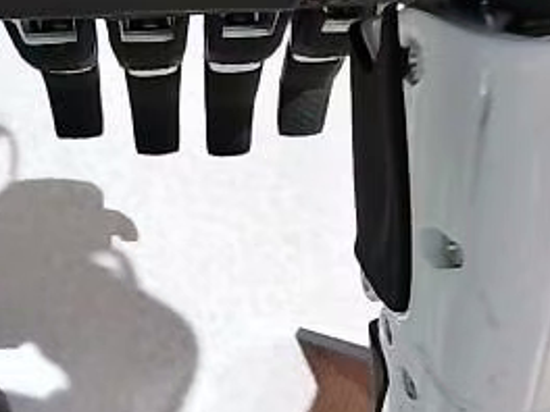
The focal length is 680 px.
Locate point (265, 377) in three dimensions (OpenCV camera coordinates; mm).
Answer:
(-9, 137, 539)

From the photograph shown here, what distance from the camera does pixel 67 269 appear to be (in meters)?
0.48

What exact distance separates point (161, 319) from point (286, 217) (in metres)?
0.14

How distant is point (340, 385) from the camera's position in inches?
22.31

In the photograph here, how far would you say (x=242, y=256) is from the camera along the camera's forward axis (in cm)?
55.2

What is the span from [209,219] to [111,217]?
8.2cm

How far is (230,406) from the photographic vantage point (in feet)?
1.71

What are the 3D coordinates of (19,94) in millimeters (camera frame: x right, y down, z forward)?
(-195, -85, 493)

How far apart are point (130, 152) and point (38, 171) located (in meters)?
0.07

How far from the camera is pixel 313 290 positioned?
57.6 cm

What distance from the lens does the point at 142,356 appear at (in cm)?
49.7

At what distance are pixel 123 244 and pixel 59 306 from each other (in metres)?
0.07

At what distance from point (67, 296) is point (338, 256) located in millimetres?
236

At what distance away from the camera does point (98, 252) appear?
0.50 m

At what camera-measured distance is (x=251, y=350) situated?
1.767ft

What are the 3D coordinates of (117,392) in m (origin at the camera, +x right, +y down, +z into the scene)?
(-0.116, 0.137, 0.484)

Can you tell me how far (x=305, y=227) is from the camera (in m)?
0.58
